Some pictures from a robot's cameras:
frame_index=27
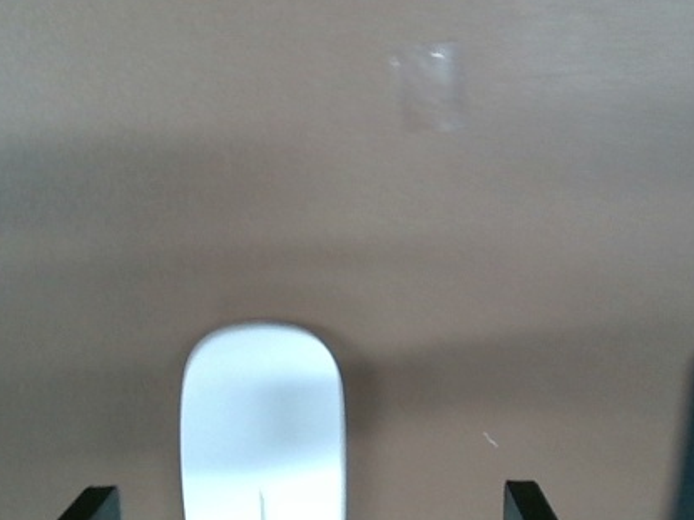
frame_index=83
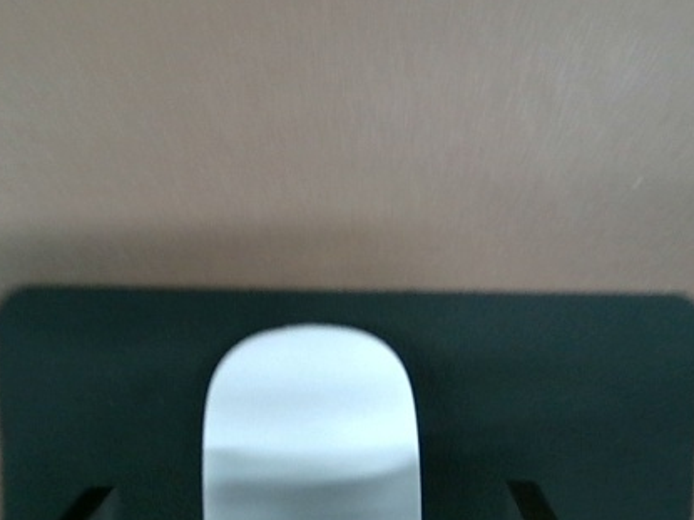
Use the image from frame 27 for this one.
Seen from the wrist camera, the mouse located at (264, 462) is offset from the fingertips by 24 millimeters left.
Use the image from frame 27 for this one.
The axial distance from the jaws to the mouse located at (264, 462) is 79 millimeters.
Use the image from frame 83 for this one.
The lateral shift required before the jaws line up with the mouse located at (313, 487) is 1 millimeter left.
